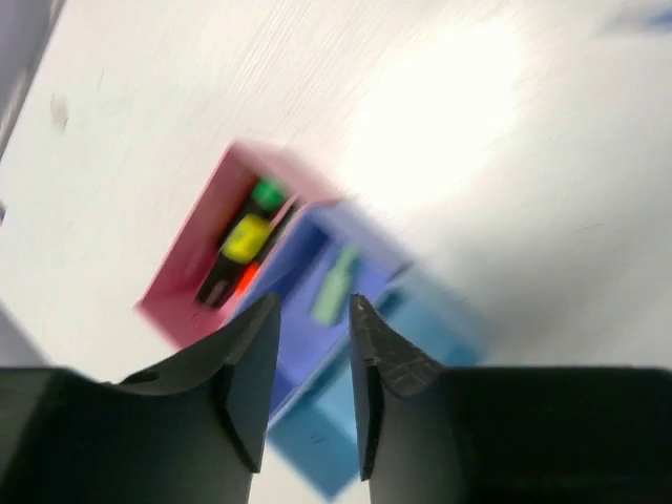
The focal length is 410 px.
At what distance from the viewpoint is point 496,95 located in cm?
28.9

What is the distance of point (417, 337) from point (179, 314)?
0.204 meters

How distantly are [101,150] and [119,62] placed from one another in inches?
3.52

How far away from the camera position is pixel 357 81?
1.054ft

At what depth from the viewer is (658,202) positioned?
266 mm

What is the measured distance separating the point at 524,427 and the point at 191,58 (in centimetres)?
41.2

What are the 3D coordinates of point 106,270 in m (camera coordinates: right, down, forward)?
(-0.243, 0.016, 0.449)

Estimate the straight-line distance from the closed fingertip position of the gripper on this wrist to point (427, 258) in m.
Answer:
0.195

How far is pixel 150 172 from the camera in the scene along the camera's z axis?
15.98 inches

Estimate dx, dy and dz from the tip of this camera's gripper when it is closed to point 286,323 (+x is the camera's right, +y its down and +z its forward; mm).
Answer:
(-33, 45, 225)

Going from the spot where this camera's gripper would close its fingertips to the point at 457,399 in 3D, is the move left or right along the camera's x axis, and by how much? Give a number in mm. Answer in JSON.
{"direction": "right", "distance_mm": 16}

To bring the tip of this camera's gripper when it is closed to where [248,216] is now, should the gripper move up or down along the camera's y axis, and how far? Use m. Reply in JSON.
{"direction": "up", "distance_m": 0.049}

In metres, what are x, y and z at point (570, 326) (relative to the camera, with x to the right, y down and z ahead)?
(0.176, 0.051, 0.296)

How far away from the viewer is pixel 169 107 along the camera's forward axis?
38.6 cm

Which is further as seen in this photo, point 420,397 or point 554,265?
point 554,265

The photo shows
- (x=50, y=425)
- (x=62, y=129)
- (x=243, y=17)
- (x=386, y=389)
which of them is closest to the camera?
(x=50, y=425)

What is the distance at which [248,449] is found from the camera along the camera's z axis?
0.311ft

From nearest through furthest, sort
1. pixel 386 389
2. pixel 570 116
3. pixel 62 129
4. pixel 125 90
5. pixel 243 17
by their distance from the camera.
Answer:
pixel 386 389
pixel 570 116
pixel 243 17
pixel 125 90
pixel 62 129

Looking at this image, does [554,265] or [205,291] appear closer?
[554,265]

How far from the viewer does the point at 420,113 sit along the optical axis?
309mm

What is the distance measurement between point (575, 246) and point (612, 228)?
0.025m

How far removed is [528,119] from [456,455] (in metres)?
0.302

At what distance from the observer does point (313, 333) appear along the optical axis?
0.366 meters

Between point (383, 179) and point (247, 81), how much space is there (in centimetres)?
14.7

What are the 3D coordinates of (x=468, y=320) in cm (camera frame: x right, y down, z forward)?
(11.0, 5.0, 32.0)

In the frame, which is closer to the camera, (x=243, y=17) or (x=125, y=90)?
(x=243, y=17)

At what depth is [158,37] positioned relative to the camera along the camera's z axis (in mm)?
378
